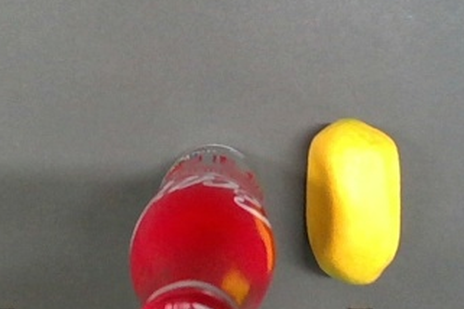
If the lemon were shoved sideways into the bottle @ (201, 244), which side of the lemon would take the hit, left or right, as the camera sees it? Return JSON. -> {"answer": "left"}
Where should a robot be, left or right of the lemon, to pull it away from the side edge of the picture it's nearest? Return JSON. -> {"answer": "left"}
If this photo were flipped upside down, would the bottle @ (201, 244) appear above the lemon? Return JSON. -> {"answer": "yes"}
